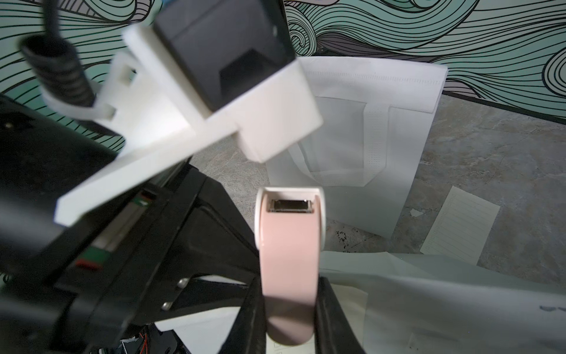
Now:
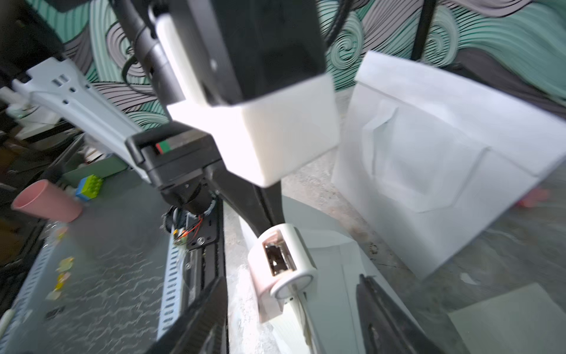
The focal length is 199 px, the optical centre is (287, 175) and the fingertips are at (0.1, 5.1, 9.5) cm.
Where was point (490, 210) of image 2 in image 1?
[414, 154]
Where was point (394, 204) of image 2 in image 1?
[341, 189]
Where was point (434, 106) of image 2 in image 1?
[332, 89]
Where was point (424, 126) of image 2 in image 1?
[333, 109]
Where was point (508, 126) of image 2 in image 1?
[396, 82]
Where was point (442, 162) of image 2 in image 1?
[362, 133]
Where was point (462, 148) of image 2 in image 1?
[371, 115]
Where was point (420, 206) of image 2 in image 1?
[363, 180]
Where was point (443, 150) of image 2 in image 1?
[358, 123]
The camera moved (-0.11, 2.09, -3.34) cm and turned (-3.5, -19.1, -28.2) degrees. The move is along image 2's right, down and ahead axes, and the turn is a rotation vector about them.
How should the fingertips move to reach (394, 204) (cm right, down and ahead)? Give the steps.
In image 1: (341, 189)
Lens distortion: small
Corrected for the turn = (341, 189) rotated by (3.5, 19.1, 28.2) degrees = (406, 223)
Shift in y = 223 − 204 = 19 px
Pixels from centre = 223 − 175 = 48 px
Depth = (focal length × move down − pixels from centre × move ahead) / shift = (199 × 2.09 − 48 × (-3.34)) / 19 = (415.91 − (-160.32)) / 19 = 576.23 / 19 = 30.3 cm
Right of the camera ≈ 16.2 cm
Down from the camera ≈ 4.2 cm
From the fingertips = (right, down, depth) − fingertips = (16.2, 4.2, 30.3) − (0.1, 5.1, 9.5) = (16.1, -0.9, 20.8) cm
Between the fingers? no
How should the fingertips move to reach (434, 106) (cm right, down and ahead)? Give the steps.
In image 1: (332, 89)
Lens distortion: small, but non-square pixels can throw off triangulation
Estimated depth ≈ 24.0 cm
Right of the camera ≈ 17.6 cm
Down from the camera ≈ -7.8 cm
From the fingertips = (right, down, depth) − fingertips = (17.6, -7.8, 24.0) − (0.1, 5.1, 9.5) = (17.5, -12.9, 14.5) cm
Between the fingers? no
